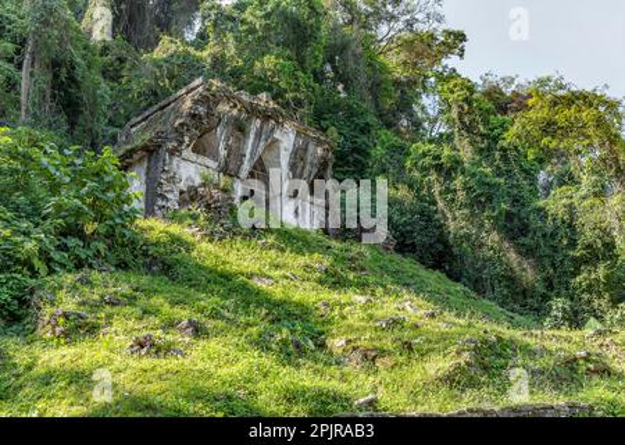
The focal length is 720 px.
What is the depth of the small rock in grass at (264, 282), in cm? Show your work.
Edges: (252, 280), (274, 282)
Physical size ≈ 35.6 cm
Size in pixels = √((274 - 252)² + (282 - 280)²) = 22 px
Depth = focal length × physical size / size in pixels = 720 × 35.6 / 22 = 1165.1 cm
